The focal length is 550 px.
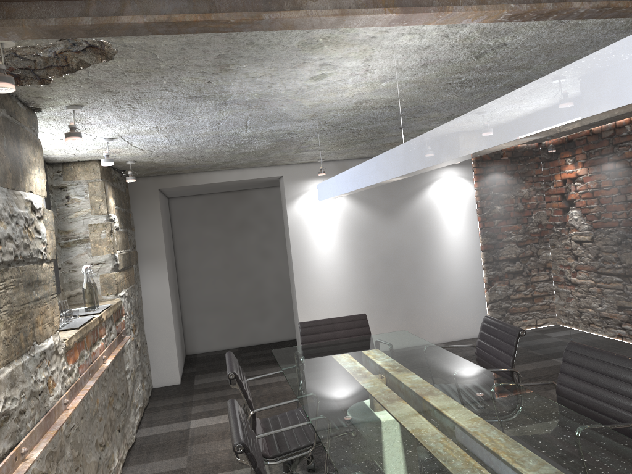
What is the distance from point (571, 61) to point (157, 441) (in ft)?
12.1

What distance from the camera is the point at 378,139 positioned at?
15.4ft

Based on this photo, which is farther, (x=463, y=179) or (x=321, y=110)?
(x=463, y=179)

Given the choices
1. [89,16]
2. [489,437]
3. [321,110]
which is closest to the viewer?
[89,16]

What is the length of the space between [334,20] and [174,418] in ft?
12.7

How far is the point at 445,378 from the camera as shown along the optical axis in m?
2.54

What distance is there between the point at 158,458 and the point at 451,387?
231 centimetres

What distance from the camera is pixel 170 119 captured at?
3053 millimetres

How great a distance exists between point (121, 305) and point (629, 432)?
3.41m

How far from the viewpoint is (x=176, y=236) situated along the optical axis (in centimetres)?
694

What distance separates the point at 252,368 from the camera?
593 centimetres

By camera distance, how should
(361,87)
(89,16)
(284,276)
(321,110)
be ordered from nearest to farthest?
(89,16) < (361,87) < (321,110) < (284,276)

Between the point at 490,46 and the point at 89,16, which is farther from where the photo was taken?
the point at 490,46

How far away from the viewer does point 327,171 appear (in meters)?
5.92

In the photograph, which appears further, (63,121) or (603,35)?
(63,121)

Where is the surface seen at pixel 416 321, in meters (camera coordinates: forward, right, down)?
(6.12, 1.12, 0.94)

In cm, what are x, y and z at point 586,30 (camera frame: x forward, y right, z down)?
(223, 110, -84)

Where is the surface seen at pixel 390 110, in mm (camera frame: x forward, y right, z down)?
(3482, 473, -803)

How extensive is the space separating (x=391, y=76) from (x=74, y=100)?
57.9 inches

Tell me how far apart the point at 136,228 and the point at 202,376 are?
1.71 meters

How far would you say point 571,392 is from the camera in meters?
2.36

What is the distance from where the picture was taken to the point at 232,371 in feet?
8.46

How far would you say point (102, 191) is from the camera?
4.17m
